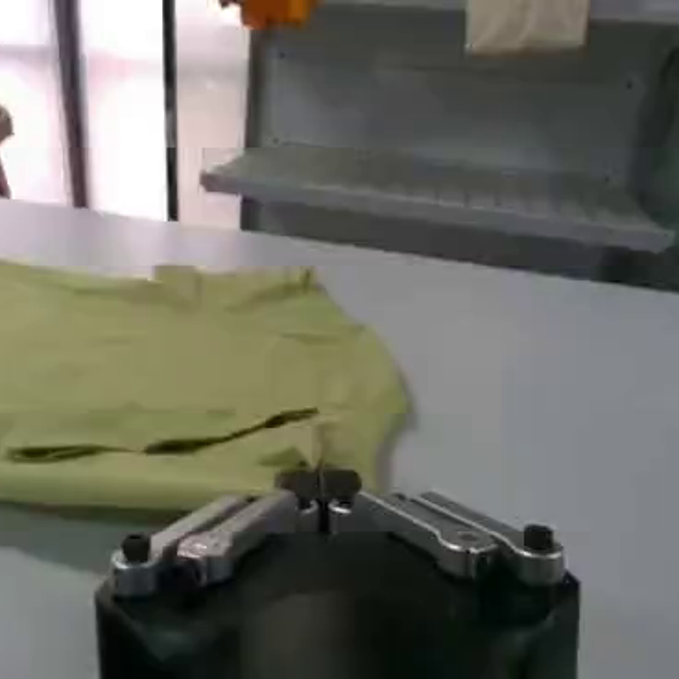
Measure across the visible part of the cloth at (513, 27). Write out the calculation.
Physical span ≈ 18.7 cm
Edge pixels: (467, 27), (585, 27)
Span in the image = 585 - 467 = 118 px
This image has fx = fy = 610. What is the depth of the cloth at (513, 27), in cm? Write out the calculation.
Distance from the camera = focal length · physical span / span in the image = 610 · 18.7 / 118 = 96.7 cm
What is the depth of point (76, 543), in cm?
27.2
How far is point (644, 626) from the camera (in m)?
0.253
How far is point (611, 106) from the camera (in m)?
1.327
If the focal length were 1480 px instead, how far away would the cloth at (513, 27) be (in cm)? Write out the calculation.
Distance from the camera = focal length · physical span / span in the image = 1480 · 18.7 / 118 = 234.5 cm
